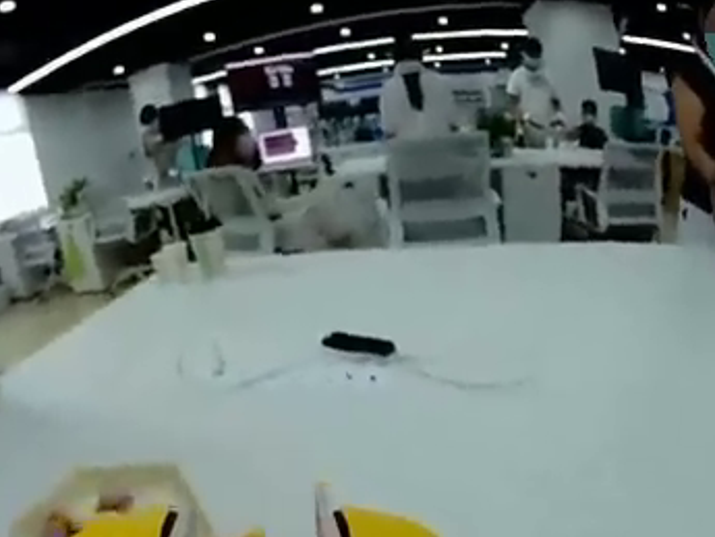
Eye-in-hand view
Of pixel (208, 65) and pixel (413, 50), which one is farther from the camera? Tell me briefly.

Of pixel (413, 50) and pixel (208, 65), the one with the larger depth is pixel (208, 65).

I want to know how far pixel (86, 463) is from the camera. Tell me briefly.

Pixel (86, 463) sits 0.42 m from the camera.

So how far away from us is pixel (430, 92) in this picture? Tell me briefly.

The range from the camera to pixel (430, 92) is 2.21 m.

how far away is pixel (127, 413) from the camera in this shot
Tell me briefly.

The distance between the lens and pixel (127, 413) is 0.53 m.

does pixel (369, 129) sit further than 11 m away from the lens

No.

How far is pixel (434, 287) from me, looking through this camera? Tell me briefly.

From the viewpoint of this photo, pixel (434, 287) is 0.86 m away.

